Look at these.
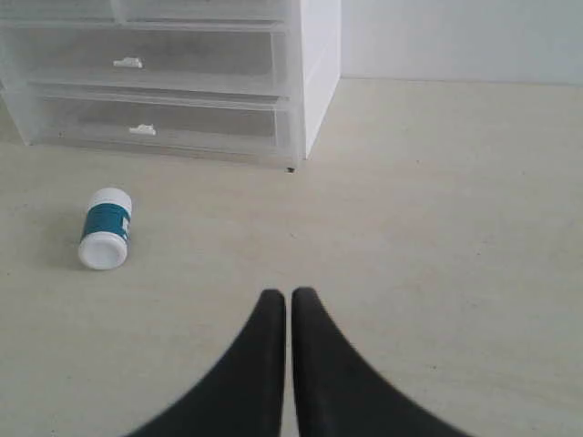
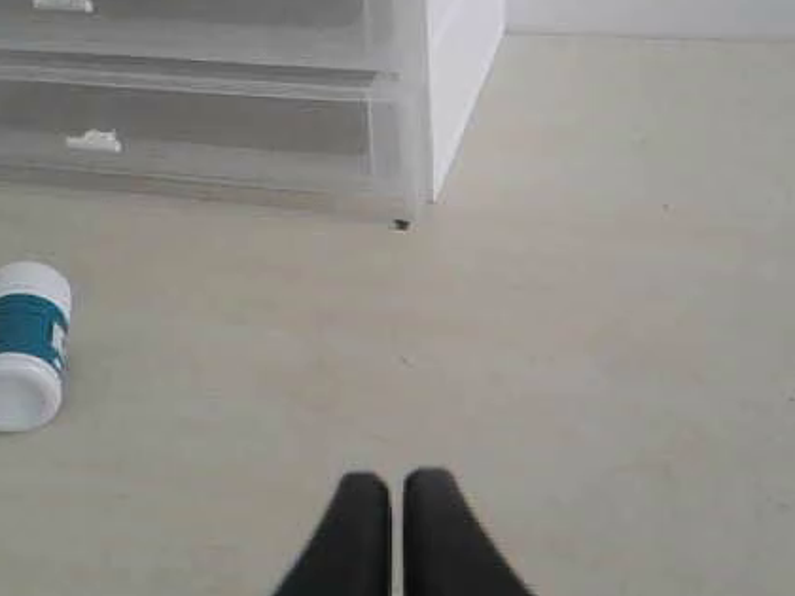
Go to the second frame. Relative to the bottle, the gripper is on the right.
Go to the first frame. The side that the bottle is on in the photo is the left.
